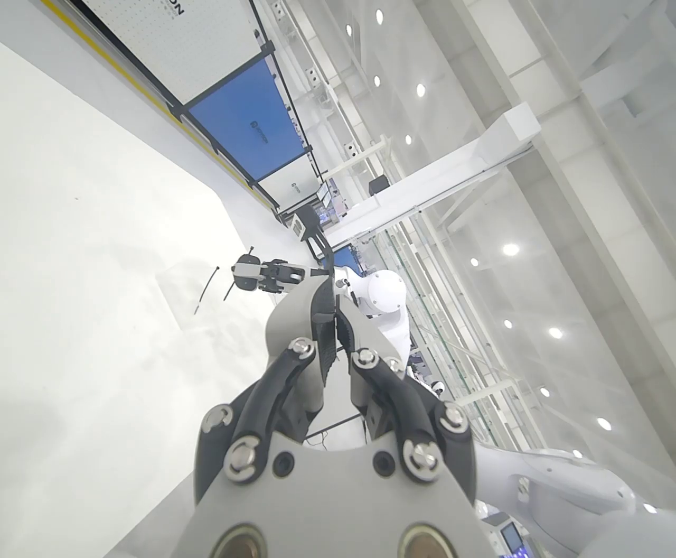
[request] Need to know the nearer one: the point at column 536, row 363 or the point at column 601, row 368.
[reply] The point at column 601, row 368.
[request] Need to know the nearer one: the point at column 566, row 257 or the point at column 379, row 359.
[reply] The point at column 379, row 359.
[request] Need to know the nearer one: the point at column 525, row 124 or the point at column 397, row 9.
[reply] The point at column 525, row 124.
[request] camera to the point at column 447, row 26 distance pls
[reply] The camera is 287 cm from the point at column 447, row 26.
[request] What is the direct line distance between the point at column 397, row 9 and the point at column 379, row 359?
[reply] About 479 cm apart.
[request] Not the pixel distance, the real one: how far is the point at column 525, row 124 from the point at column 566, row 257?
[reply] Around 160 cm.
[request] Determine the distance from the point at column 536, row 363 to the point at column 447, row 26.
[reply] They're about 471 cm apart.
